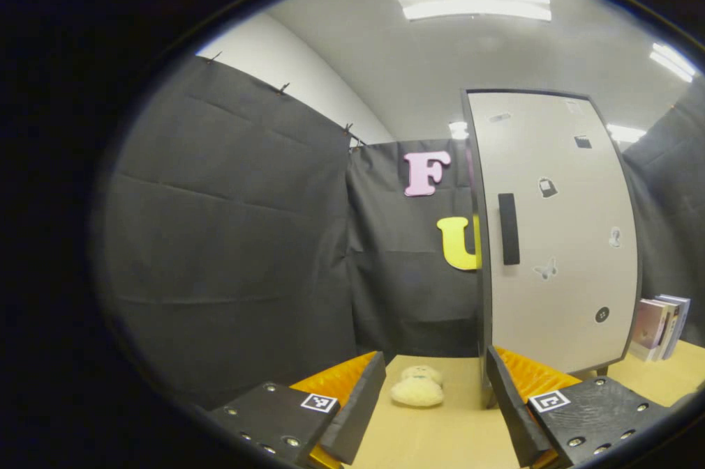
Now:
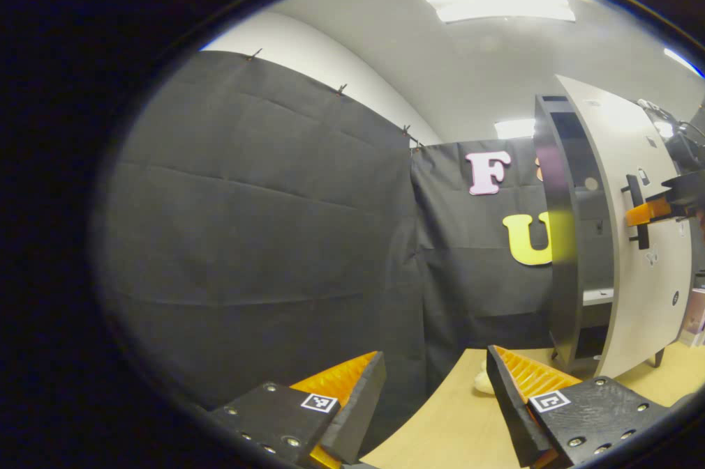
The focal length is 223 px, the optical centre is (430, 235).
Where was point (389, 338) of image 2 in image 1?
[316, 342]
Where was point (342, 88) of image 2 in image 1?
[284, 87]
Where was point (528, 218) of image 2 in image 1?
[463, 221]
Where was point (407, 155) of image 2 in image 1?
[344, 155]
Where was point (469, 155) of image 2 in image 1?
[408, 155]
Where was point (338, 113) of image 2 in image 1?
[276, 113]
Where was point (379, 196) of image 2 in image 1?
[308, 197]
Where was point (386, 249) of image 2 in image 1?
[313, 251]
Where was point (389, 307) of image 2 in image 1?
[317, 311]
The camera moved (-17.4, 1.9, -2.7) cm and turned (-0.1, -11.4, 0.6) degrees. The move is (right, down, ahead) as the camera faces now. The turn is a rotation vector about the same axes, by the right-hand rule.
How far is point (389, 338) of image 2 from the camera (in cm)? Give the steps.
In image 1: (316, 342)
Lens distortion: too large to triangulate
Depth: about 118.1 cm
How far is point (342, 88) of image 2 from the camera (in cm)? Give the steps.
In image 1: (284, 87)
Lens distortion: too large to triangulate
Depth: about 110.9 cm
